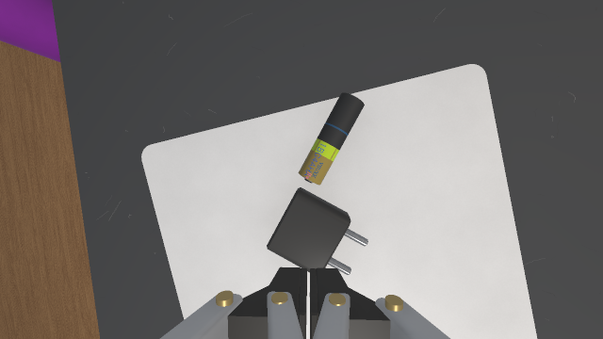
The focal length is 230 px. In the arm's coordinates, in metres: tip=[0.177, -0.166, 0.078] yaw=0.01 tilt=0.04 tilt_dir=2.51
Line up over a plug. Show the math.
Plug: at (312, 233)
Spot straight below the gripper: (311, 243)
Error right in the image: about 0.000 m
Error up in the image: about 0.006 m
Image right, in the arm's axes = (cos(yaw), sin(yaw)) = (cos(0.01), sin(0.01)) = (1.000, 0.010)
Image up, in the arm's axes = (-sin(yaw), cos(yaw)) = (-0.010, 1.000)
Move = error right * image right + error up * image up = 0.000 * (1.000, 0.010) + 0.006 * (-0.010, 1.000) = (0.000, 0.006) m
Goal = tip + move = (0.177, -0.166) + (0.000, 0.006) = (0.177, -0.160) m
Distance to move = sqrt(0.000^2 + 0.006^2) = 0.006 m
Lined up before moving (within 0.02 m)? 0.006 < 0.02, so yes
